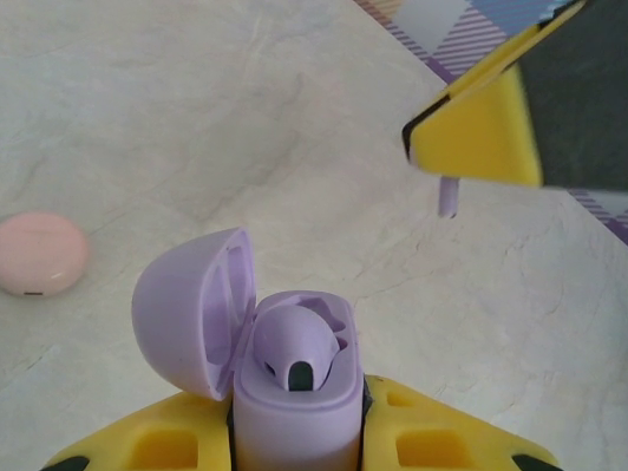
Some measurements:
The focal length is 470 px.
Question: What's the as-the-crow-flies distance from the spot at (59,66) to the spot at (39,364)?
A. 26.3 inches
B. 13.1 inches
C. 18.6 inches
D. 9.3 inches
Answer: D

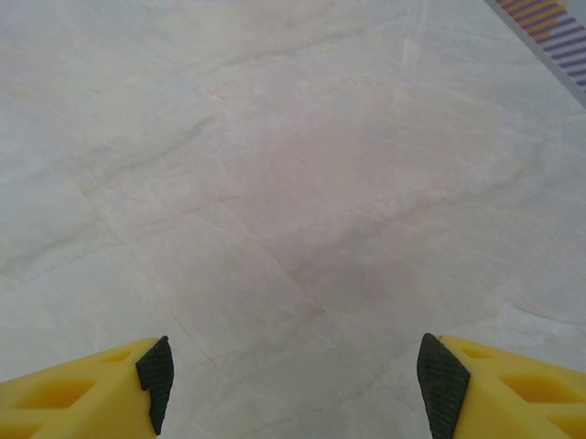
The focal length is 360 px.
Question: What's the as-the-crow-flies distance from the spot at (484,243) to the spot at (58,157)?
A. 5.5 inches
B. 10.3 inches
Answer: B

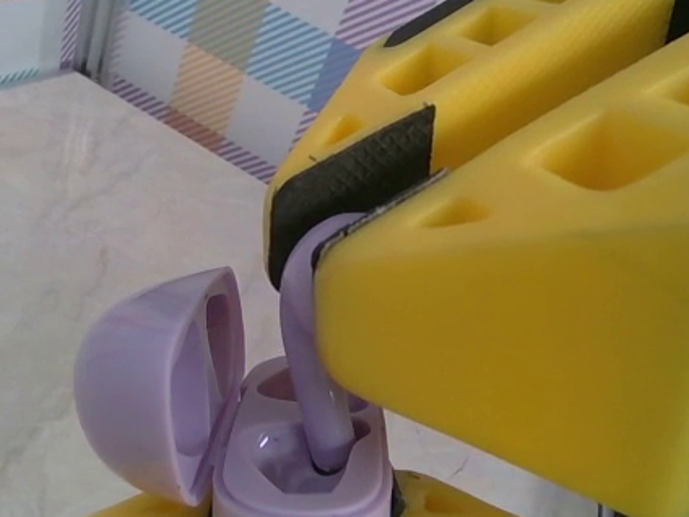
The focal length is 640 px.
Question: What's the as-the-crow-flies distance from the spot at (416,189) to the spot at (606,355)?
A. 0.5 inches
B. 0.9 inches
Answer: B

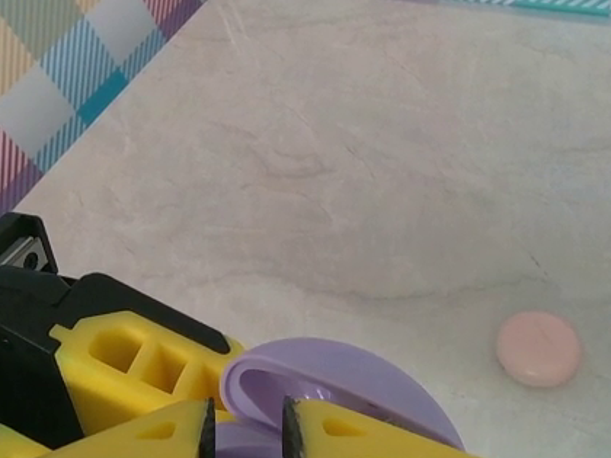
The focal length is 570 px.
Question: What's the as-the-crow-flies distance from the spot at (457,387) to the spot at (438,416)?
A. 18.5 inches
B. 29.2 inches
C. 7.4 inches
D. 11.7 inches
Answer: D

